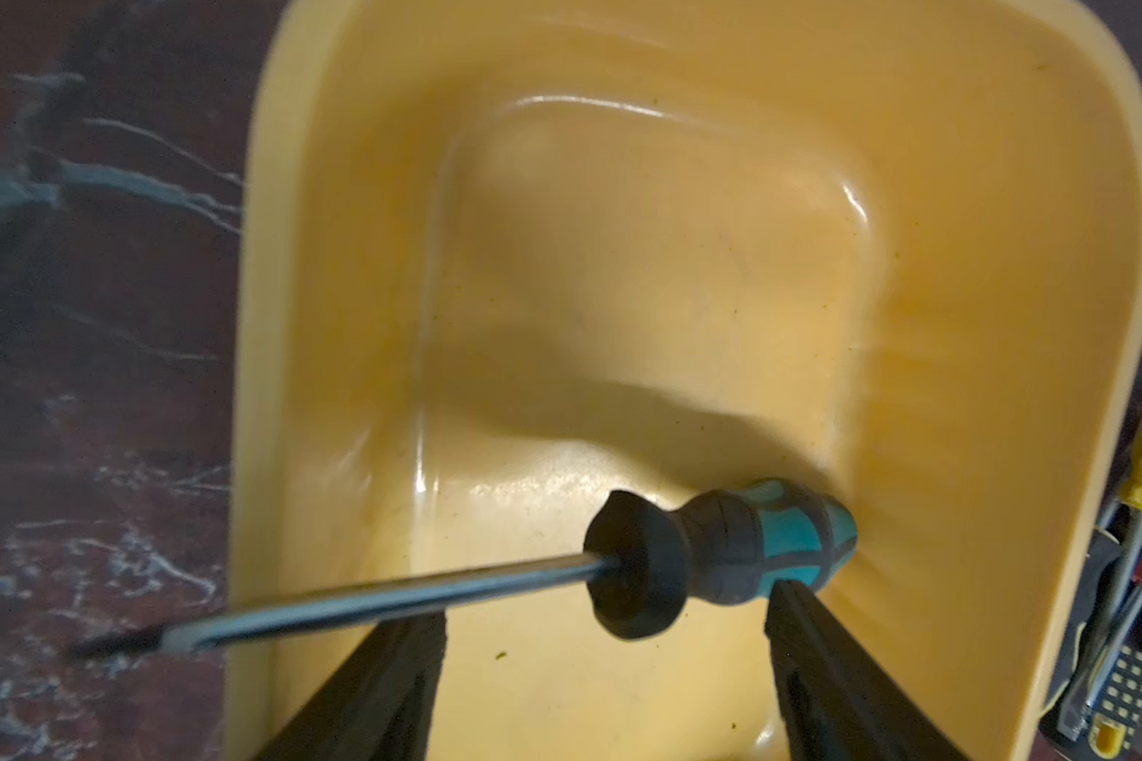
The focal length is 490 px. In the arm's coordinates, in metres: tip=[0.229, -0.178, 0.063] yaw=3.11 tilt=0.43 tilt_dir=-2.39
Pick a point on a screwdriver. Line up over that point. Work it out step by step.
Screwdriver: pixel (763, 534)
Going straight down, the gripper lands at: (604, 600)
Offset right in the image ≈ 0.046 m
Offset up in the image ≈ -0.003 m
Image right, in the arm's axes = (cos(yaw), sin(yaw)) = (cos(3.11), sin(3.11)) = (-1.000, 0.032)
Image up, in the arm's axes = (-sin(yaw), cos(yaw)) = (-0.032, -1.000)
Move = offset right · image right + offset up · image up = 0.046 · (-1.000, 0.032) + (-0.003) · (-0.032, -1.000) = (-0.046, 0.004) m
Goal = tip + move = (0.229, -0.178) + (-0.046, 0.004) = (0.183, -0.174) m
Distance to move = √((-0.046)² + 0.004²) = 0.046 m
Lined up before moving (within 0.02 m)? 0.046 ≥ 0.02, so no
